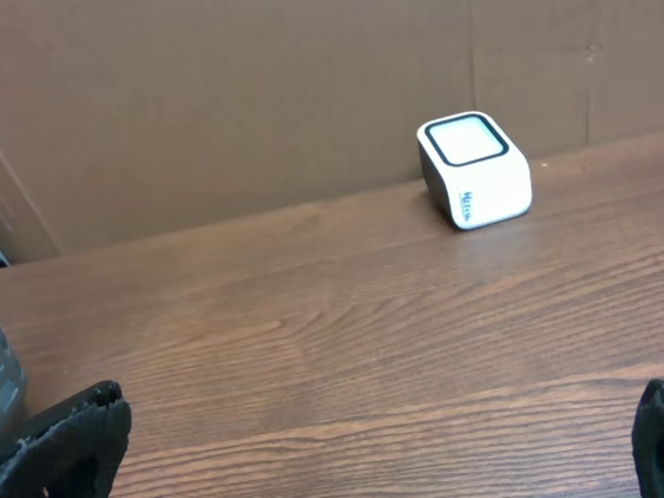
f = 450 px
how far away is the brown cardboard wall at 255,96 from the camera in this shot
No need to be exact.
Somewhere near 585 mm.
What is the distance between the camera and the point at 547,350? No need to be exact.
Roughly 309 mm.
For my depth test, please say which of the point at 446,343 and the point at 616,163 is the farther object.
The point at 616,163, by depth.
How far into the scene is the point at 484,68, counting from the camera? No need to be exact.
551 mm or so.
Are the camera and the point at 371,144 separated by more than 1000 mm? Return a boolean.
false
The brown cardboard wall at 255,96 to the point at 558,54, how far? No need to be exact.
About 383 mm.
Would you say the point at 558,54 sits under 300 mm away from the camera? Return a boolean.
false
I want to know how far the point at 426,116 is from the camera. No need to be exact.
Close to 585 mm.
